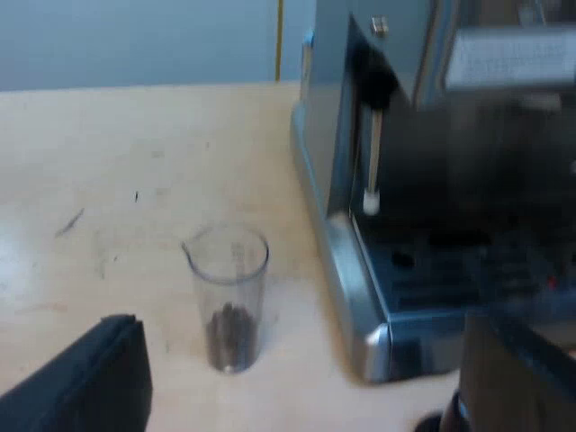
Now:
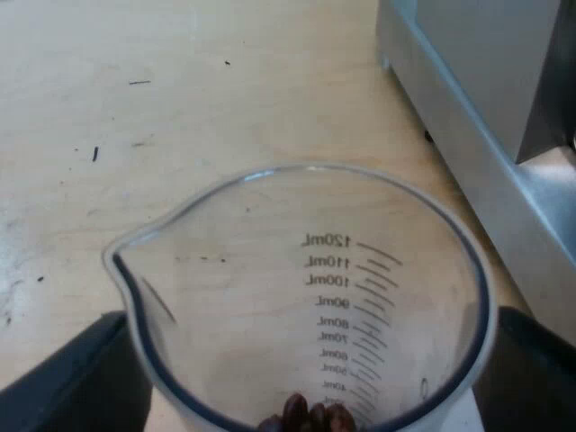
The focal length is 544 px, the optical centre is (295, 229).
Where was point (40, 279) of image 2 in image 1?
[114, 257]
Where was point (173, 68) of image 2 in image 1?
[176, 146]
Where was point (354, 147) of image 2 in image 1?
[271, 200]
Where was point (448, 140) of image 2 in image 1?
[310, 203]
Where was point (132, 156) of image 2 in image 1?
[155, 198]
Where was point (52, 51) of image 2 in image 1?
[105, 129]
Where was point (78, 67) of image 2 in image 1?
[122, 142]
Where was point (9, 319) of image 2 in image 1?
[102, 274]
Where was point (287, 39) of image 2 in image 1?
[243, 131]
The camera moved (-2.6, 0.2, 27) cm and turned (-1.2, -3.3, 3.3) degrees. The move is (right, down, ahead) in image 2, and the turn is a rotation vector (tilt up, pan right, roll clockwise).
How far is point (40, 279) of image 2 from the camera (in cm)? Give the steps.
Same point in image 1: (114, 257)
Lens distortion: small
With the camera's turn undone = (114, 257) rotated by (1.2, 3.3, -3.3) degrees = (150, 254)
Disparity in x = 150 - 40 = 110 px
Pixels from centre = 150 - 295 = -145 px
Depth = (focal length · move right - pixels from centre · move ahead) / disparity = (544 · (-2.6) - (-145) · 27) / 110 = (-1414.4 - (-3915)) / 110 = 2500.6 / 110 = 22.7 cm
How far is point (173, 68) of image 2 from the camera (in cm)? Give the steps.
Same point in image 1: (176, 146)
Lens distortion: small
With the camera's turn undone = (176, 146) rotated by (1.2, 3.3, -3.3) degrees = (203, 141)
Disparity in y = 141 - 68 = 73 px
Pixels from centre = 141 - 229 = -88 px
Depth = (focal length · move down - pixels from centre · move ahead) / disparity = (544 · 0.2 - (-88) · 27) / 73 = (108.8 - (-2376)) / 73 = 2484.8 / 73 = 34.0 cm
